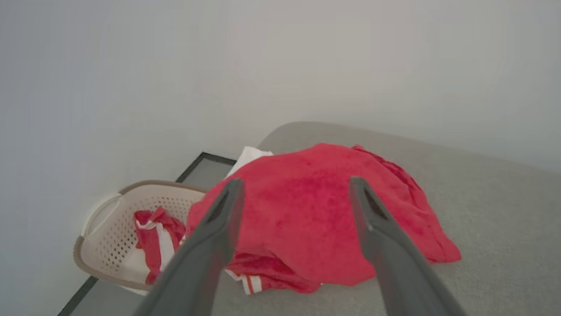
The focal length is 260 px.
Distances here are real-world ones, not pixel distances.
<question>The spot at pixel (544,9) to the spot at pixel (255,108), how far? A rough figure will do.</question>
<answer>About 634 millimetres.</answer>
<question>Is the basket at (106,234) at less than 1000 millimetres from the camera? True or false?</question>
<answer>True.</answer>
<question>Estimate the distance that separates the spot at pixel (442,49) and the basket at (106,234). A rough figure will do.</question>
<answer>About 833 millimetres.</answer>
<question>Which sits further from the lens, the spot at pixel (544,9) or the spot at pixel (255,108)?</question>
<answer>The spot at pixel (255,108).</answer>
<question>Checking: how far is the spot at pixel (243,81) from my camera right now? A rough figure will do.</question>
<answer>About 696 millimetres.</answer>
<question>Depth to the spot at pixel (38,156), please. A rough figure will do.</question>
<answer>About 485 millimetres.</answer>
